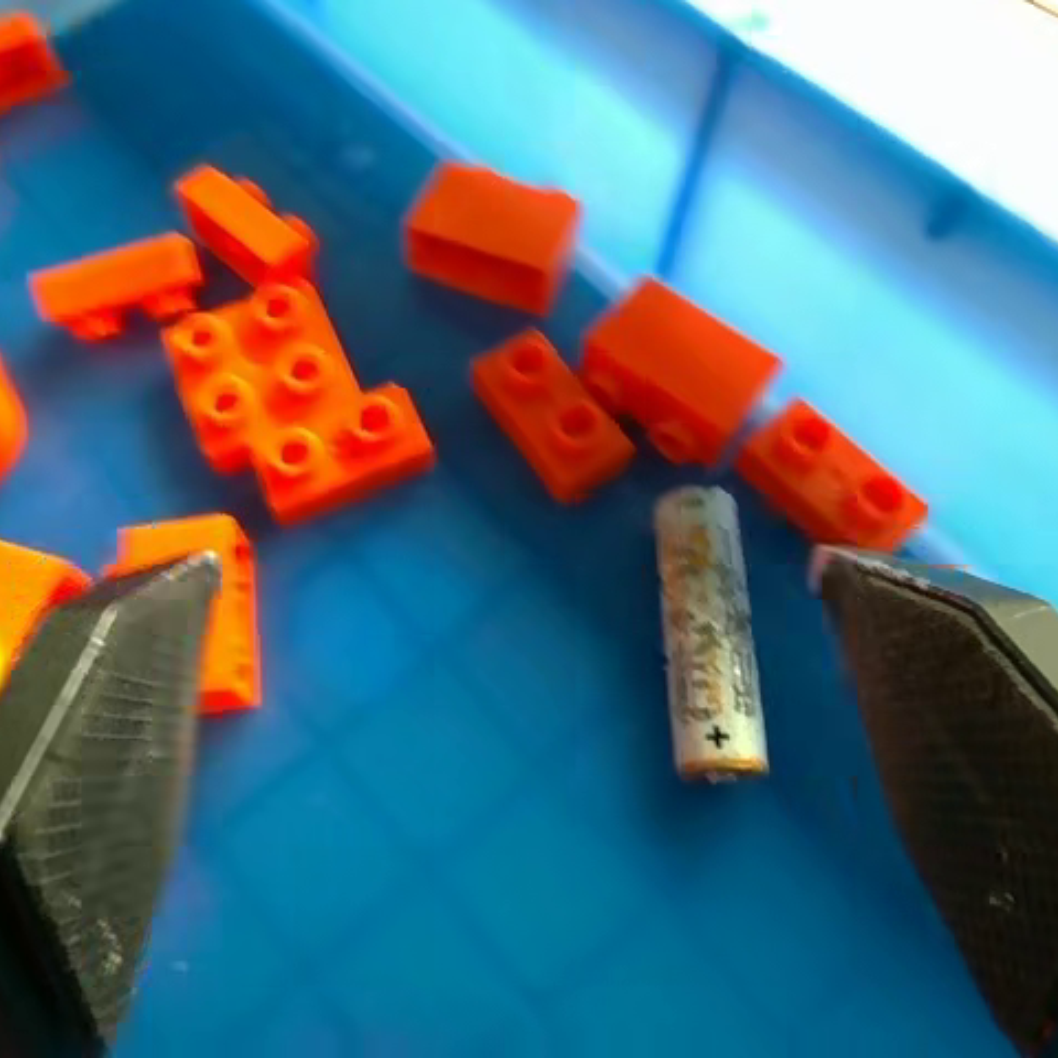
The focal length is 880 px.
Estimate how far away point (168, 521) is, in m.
0.166
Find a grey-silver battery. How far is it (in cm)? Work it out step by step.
Pixel: (715, 695)
Endpoints: (694, 489), (723, 778)
Span in pixels = sqrt((723 - 694)^2 + (778 - 489)^2) = 290 px
Real span: about 4.8 cm
Distance from the camera = focal length * real span / span in pixels = 880 * 4.8 / 290 = 14.6 cm
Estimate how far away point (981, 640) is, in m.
0.071
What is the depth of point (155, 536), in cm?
15.1
